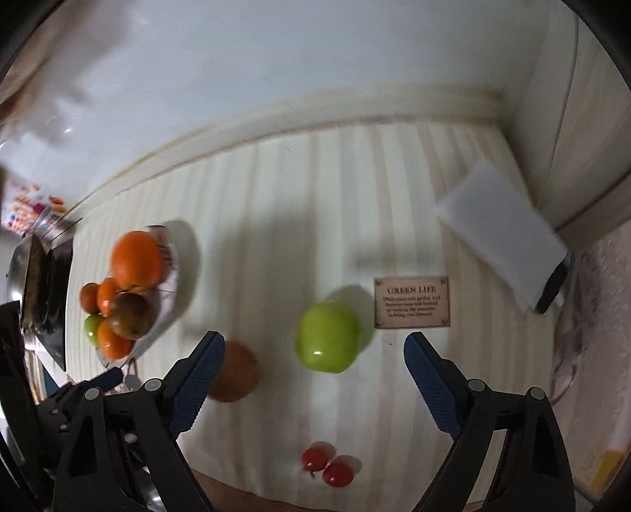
Is the green fruit located at (327,344) narrow enough to fit between fingers with a 10 centimeters opening?
Answer: yes
Tell me the move, in the camera's own directions (left/right, up/down, forward/back), that brings the paper tag located at (404,301) to where the green fruit located at (327,344) is.
Answer: left: 7.5 centimeters, down: 2.6 centimeters, back: 3.8 centimeters
